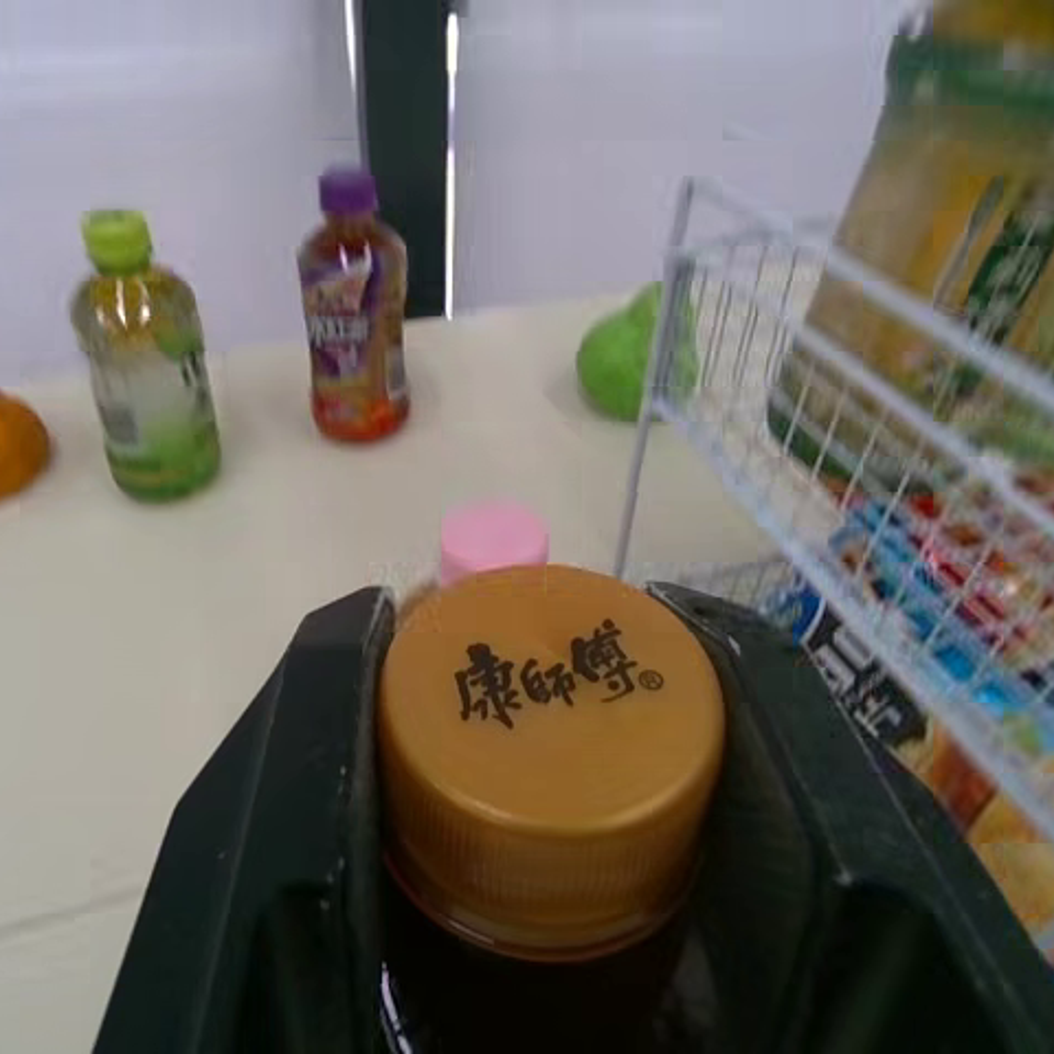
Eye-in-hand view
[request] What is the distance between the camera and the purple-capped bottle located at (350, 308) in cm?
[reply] 47.8
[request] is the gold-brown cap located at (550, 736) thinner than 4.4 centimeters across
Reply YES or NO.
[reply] YES
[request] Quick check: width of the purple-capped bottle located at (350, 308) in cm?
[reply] 5.7
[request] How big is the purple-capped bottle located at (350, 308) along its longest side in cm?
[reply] 15.8
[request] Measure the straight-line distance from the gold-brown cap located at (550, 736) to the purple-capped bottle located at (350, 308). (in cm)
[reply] 43.5
